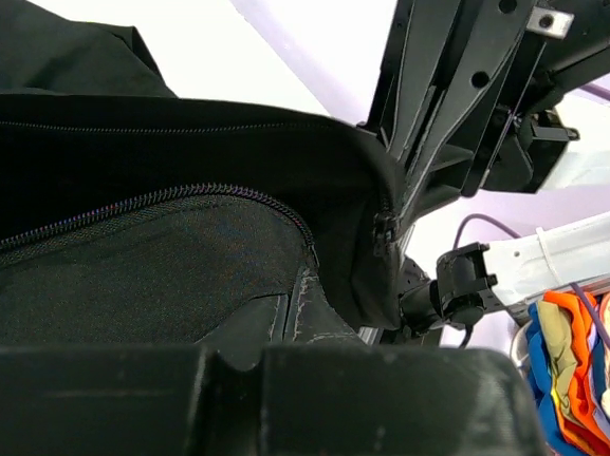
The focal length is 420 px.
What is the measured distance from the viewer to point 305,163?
0.513 ft

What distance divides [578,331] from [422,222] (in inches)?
12.30

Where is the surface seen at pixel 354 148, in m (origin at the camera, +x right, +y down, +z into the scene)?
(0.017, -0.028, 0.144)

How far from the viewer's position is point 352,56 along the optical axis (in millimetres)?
712

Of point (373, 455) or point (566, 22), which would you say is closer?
point (373, 455)

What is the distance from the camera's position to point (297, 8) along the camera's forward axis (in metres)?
0.702

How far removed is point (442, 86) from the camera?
187 millimetres

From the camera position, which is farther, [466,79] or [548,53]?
[548,53]

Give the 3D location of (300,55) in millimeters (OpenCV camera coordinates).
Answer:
(-7, -310, 743)

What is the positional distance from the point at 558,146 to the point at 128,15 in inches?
19.68

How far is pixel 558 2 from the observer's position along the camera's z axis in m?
0.234

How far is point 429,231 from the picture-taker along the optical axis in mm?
752

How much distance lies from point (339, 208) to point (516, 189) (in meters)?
0.203

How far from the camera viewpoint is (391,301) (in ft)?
0.658

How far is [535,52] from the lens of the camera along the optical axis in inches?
7.90

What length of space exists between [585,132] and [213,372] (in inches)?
13.87

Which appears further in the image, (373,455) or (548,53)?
(548,53)
